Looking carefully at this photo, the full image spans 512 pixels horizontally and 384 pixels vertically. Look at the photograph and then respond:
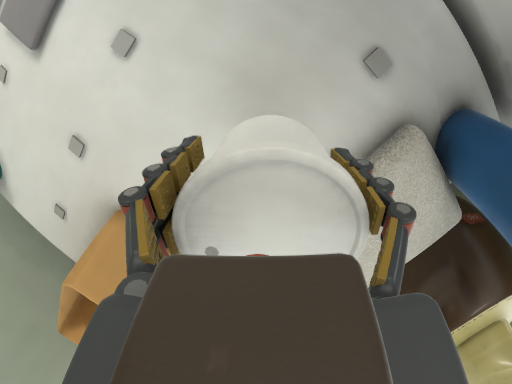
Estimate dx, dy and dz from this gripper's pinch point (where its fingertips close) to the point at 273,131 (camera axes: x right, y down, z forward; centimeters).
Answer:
(0.0, -1.6, -3.7)

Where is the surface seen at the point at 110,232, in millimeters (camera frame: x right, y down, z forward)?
(-191, 53, 274)

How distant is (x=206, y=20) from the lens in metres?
0.193

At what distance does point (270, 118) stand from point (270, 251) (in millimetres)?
90

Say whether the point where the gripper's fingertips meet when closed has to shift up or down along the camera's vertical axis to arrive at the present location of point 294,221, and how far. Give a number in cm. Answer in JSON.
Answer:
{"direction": "down", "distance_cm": 3.2}

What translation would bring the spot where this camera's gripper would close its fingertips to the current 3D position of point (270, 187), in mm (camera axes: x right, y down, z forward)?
(-4, 16, -63)

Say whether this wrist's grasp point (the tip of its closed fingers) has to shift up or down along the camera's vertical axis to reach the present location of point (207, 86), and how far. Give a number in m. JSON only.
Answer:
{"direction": "up", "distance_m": 0.092}

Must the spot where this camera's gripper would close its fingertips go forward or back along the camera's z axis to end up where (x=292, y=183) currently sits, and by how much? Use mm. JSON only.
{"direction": "back", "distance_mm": 64}

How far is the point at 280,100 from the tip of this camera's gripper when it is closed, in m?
0.102

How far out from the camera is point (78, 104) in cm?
23.9

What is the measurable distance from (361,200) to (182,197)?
8.3 cm

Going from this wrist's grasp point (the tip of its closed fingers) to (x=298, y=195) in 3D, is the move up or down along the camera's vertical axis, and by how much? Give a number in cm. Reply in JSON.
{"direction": "down", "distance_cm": 1.9}

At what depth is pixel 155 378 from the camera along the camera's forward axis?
0.72 inches

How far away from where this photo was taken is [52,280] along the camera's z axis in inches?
17.29

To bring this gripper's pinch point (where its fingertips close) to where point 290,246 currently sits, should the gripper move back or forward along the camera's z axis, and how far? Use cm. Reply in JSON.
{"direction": "back", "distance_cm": 4.5}

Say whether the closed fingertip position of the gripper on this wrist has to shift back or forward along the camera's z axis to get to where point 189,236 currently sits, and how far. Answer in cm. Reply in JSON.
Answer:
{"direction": "back", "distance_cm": 4.4}

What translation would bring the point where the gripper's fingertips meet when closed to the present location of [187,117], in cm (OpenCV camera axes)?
(-8.5, -6.4, 8.0)

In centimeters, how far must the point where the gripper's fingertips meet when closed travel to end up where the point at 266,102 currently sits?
10.1

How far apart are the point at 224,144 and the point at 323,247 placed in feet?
0.268

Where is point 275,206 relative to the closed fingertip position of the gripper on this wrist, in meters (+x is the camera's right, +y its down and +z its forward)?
(-0.001, 0.024, -0.057)
